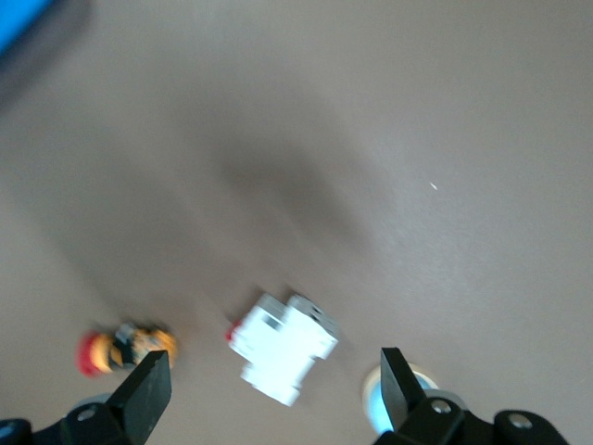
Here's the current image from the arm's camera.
Q: Say the depth of the white breaker at 281,338. A rough figure will do.
A: About 287 millimeters.
Q: What's the actual width across the white breaker at 281,338? A rough figure will do.
A: Approximately 66 millimeters.
